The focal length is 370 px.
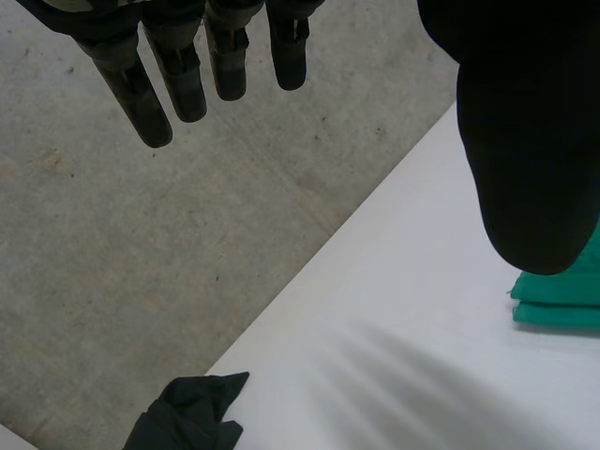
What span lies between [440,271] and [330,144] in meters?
0.40

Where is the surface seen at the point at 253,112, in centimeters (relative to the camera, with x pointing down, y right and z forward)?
(-20.6, -8.4, 65.1)

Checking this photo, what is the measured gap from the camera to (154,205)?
601 millimetres

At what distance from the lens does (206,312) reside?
630 millimetres

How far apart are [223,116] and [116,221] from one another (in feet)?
0.81

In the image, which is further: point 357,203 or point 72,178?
point 357,203

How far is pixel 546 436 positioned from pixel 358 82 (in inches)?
25.75

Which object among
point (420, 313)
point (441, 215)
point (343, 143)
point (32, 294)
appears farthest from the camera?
point (343, 143)

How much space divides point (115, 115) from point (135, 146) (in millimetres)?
55

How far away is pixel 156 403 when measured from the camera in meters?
0.42

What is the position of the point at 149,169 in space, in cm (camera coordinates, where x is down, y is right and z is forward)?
(-9.6, -24.7, 59.7)

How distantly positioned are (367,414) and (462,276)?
0.488 feet

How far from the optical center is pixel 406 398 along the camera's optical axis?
0.28m

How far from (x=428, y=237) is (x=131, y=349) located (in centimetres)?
49.1

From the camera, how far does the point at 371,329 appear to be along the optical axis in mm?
377

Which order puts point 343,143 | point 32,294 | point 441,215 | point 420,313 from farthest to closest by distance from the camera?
1. point 343,143
2. point 32,294
3. point 441,215
4. point 420,313

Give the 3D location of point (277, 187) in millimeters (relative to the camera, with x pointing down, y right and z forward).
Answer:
(-74, -43, 666)

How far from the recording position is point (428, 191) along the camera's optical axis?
20.77 inches

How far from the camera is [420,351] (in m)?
0.30

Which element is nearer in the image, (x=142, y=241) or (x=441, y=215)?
(x=441, y=215)

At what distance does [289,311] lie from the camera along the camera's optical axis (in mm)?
568

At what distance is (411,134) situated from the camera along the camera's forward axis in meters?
0.75
